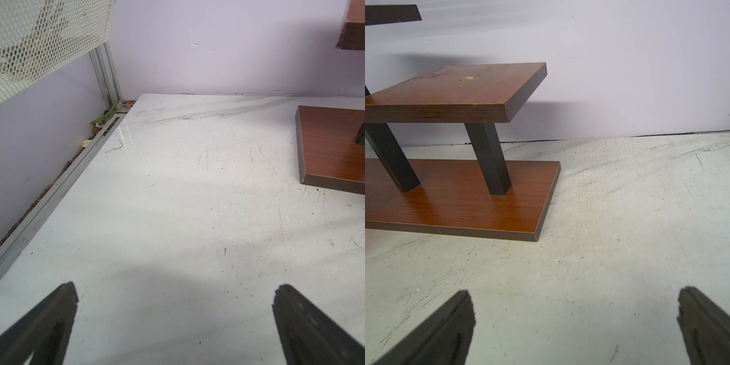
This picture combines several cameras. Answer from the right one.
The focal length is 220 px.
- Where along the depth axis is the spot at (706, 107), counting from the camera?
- 0.403 m
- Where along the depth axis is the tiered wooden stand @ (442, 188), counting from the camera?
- 0.378 m
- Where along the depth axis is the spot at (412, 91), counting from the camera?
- 0.246 m
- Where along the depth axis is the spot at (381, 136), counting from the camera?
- 0.333 m
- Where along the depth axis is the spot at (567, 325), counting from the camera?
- 0.196 m
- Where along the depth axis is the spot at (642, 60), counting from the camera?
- 0.380 m
